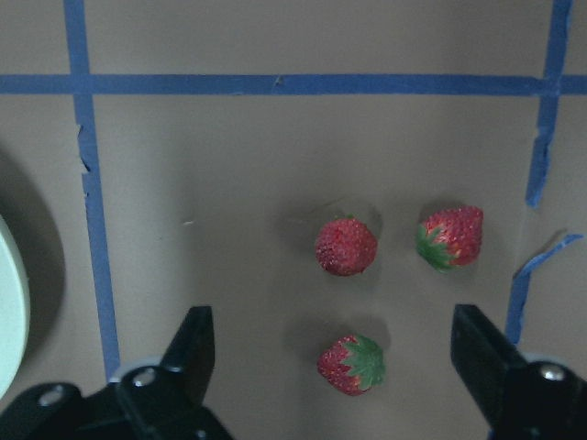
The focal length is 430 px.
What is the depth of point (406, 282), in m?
0.245
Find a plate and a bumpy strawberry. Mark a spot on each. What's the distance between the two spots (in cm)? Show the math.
Plate: at (15, 306), depth ~ 22.9 cm
Bumpy strawberry: at (449, 237), depth ~ 20.9 cm
Offset across the image ~ 22.9 cm
Depth offset = 22.9 - 20.9 = 2.0 cm
Total distance = sqrt(offset across the image**2 + depth offset**2) = sqrt(22.9**2 + 2.0**2) = 23.0 cm
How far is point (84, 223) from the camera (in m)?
0.234
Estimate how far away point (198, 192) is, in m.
0.231
